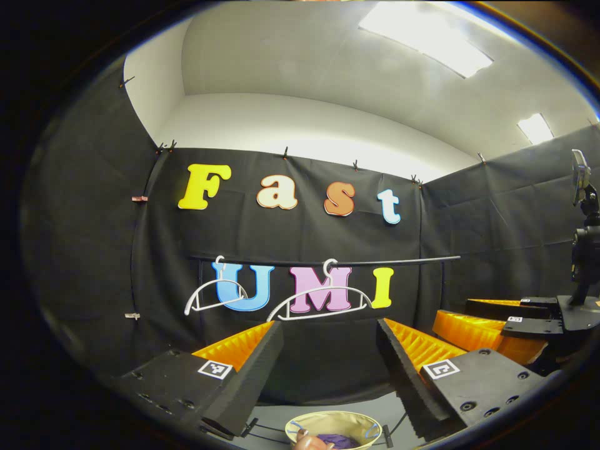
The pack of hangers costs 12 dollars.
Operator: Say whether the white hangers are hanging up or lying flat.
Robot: The white hangers are hanging up.
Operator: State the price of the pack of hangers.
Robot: The pack of hangers costs 12 dollars.
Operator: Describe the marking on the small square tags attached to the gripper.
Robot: The tags have a black-and-white printed pattern, like a fiducial marker.
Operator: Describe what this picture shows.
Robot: A fisheye view from a gripper with orange ribbed fingers shows white hangers on a dark rail, a pale yellow basket below, and colourful letters spelling "Fast UMI" on a black backdrop.
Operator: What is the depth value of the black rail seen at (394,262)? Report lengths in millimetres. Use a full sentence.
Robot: The picture puts the black rail seen at (394,262) at a depth of 525 mm.
